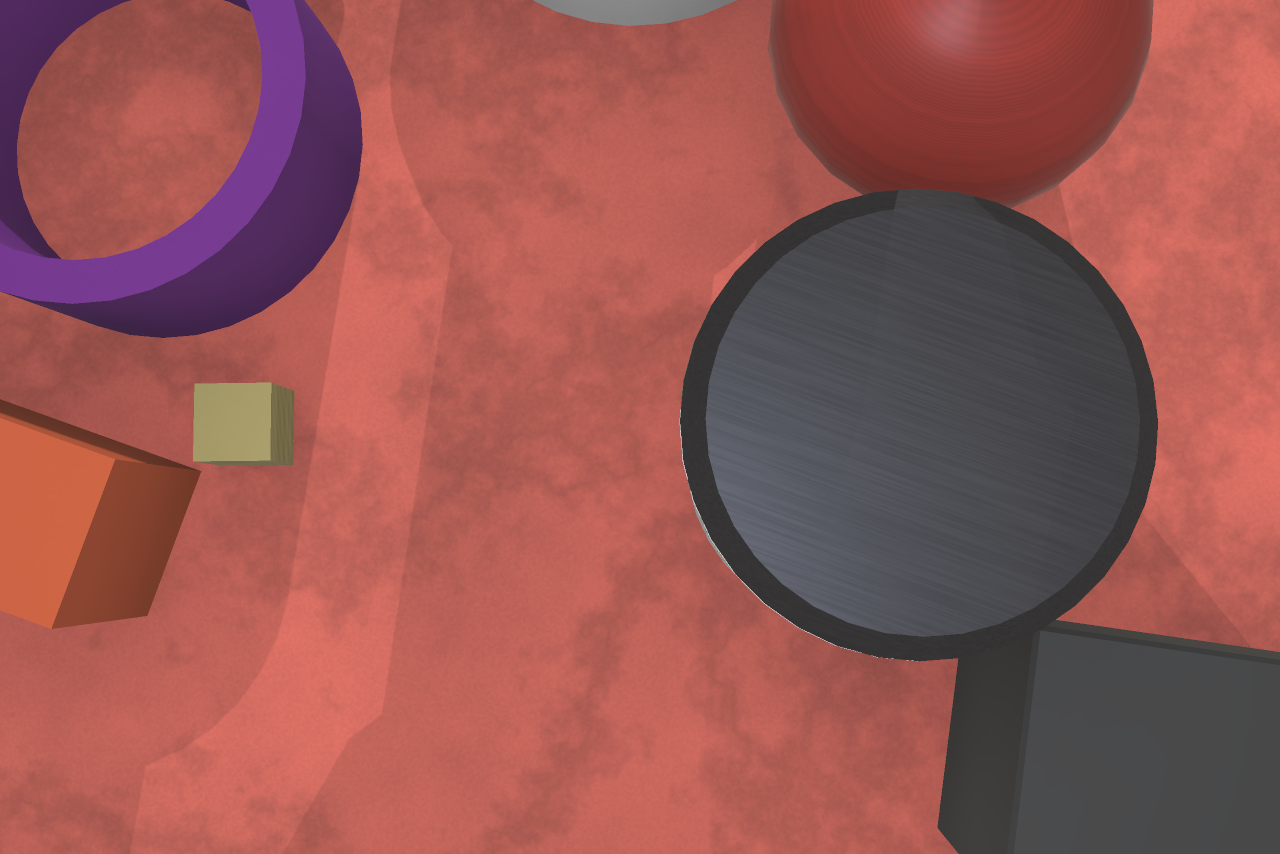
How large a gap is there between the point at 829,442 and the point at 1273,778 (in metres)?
0.108

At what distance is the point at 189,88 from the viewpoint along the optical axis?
0.336 meters

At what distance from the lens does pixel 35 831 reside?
0.322m

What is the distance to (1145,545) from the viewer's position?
0.316m

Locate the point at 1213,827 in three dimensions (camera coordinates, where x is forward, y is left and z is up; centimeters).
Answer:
(24.5, -10.2, -7.1)

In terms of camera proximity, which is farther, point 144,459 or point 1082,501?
point 144,459

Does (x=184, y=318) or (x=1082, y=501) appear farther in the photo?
(x=184, y=318)

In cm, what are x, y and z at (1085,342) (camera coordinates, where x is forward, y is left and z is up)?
(21.1, -6.8, 1.3)

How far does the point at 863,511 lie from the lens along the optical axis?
21.1 centimetres

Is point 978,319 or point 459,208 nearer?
point 978,319

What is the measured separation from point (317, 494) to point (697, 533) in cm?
9.0

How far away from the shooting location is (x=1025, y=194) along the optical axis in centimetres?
28.3

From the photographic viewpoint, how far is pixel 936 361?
0.696 feet

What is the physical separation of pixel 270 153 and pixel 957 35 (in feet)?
0.454

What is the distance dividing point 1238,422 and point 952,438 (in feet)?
0.458

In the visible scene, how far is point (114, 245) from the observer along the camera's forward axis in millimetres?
333

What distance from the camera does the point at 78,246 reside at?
0.334 m
